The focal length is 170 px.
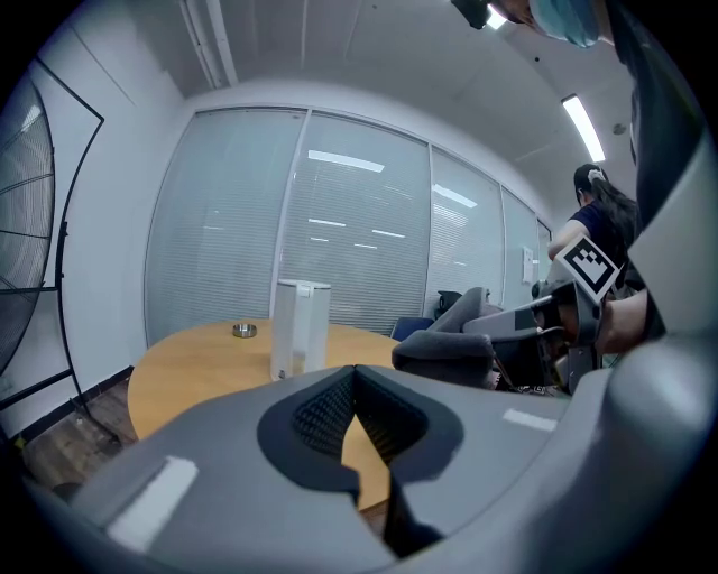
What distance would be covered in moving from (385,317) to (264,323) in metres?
0.792

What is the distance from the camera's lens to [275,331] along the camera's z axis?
1.221 ft

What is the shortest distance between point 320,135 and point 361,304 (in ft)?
4.362

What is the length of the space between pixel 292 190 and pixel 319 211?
0.240m

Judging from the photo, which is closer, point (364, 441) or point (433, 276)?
point (364, 441)

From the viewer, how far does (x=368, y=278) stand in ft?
3.794

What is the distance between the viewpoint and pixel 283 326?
13.82 inches

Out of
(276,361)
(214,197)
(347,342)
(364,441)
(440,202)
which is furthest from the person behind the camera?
(440,202)

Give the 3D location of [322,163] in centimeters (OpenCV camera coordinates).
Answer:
(-25.8, -88.3, 104.4)

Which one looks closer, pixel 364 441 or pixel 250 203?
pixel 364 441

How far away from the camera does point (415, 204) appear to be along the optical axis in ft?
4.033

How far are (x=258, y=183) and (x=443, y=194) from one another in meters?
1.475

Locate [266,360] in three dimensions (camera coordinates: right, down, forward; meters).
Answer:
(-0.289, 0.234, 0.468)

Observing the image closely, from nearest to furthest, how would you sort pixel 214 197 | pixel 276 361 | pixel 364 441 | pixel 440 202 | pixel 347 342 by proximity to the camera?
pixel 364 441
pixel 276 361
pixel 347 342
pixel 214 197
pixel 440 202

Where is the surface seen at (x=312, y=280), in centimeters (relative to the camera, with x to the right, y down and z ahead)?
(-29.8, -3.3, 106.9)

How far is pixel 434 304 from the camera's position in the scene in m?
1.297

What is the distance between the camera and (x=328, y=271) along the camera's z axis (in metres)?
1.091

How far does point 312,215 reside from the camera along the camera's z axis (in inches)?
41.33

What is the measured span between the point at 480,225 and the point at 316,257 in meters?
1.583

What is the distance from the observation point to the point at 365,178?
44.25 inches

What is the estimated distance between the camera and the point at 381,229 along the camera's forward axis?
1.168 m

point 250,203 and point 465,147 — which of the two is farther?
point 465,147

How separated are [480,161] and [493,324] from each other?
2.357 metres
